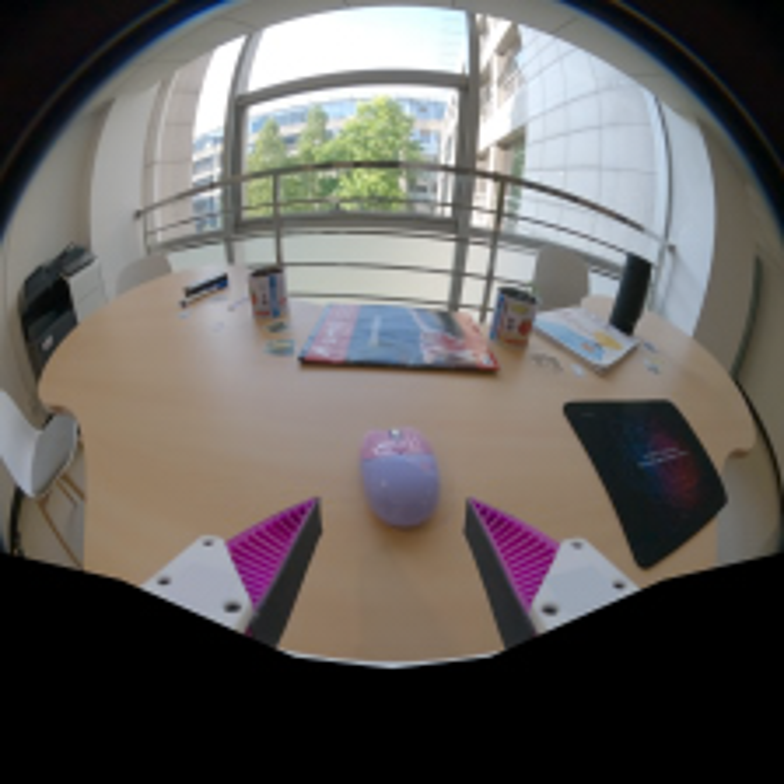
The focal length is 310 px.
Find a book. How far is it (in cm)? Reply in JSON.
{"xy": [393, 337], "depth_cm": 46.9}
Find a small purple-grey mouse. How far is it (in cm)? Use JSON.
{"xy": [397, 467], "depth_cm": 23.3}
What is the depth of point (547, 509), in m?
0.242
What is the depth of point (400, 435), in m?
0.277
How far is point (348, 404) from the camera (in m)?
0.347
